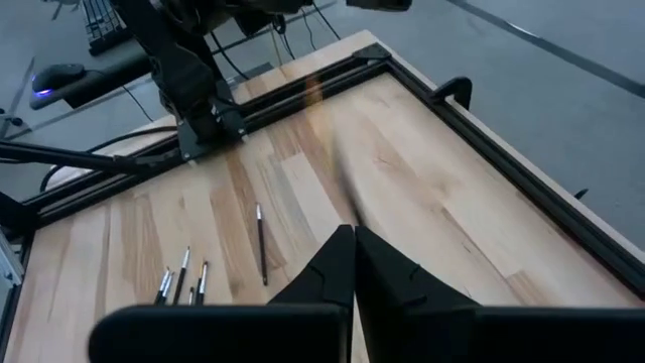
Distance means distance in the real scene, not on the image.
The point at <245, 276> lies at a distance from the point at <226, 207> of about 5.2 inches.
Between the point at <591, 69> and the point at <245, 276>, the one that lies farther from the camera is the point at <591, 69>.
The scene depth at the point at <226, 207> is 20.7 inches.
